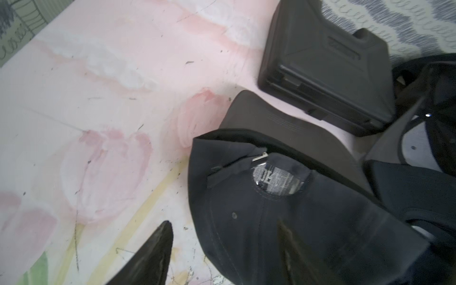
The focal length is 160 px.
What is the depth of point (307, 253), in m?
0.068
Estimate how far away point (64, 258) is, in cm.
15.5
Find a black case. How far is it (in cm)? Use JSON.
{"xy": [325, 69], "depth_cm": 23.7}
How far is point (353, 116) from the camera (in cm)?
25.9
